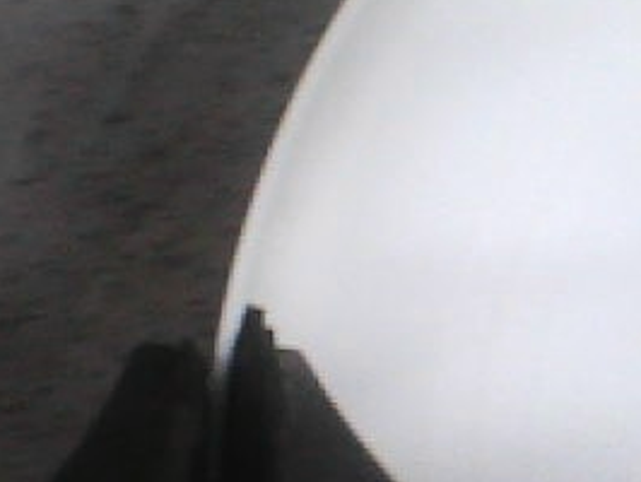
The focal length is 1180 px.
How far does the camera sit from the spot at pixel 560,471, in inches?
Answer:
Somewhere near 7.0in.
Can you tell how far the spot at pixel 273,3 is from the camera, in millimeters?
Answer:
It's 233mm away.
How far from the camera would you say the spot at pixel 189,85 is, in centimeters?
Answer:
Estimated at 22.4cm.
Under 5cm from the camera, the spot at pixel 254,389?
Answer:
No
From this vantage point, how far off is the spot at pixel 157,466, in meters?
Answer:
Estimated at 0.096m.
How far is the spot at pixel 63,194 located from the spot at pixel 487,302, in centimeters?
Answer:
It's about 8.4cm.
